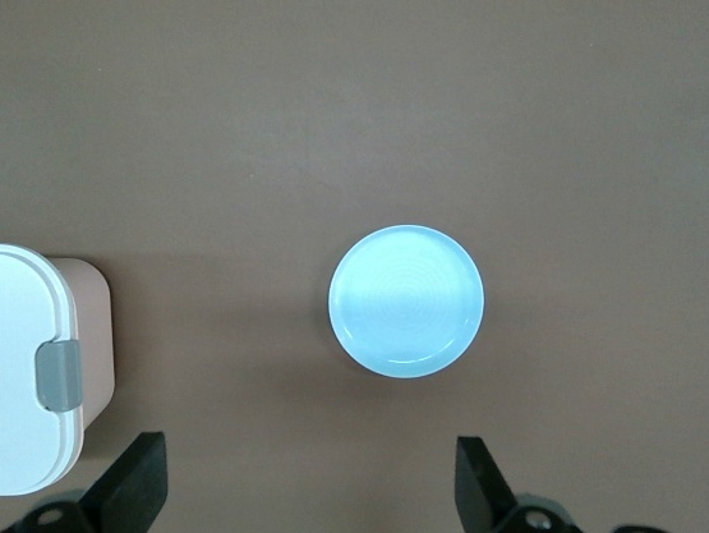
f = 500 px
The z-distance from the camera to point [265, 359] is 0.61 meters.
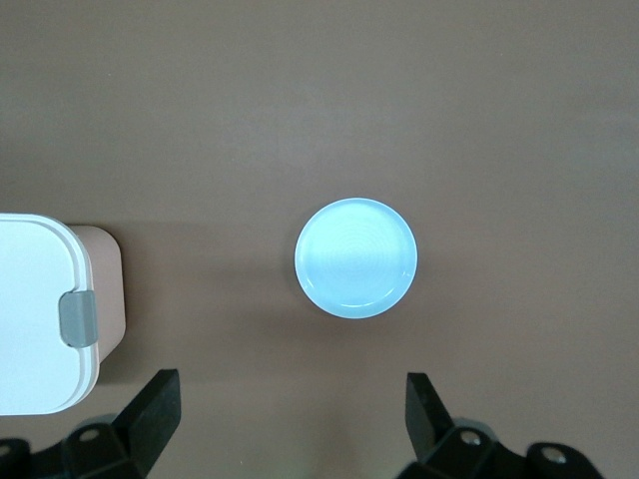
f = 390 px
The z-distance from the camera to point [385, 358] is 0.62 meters.
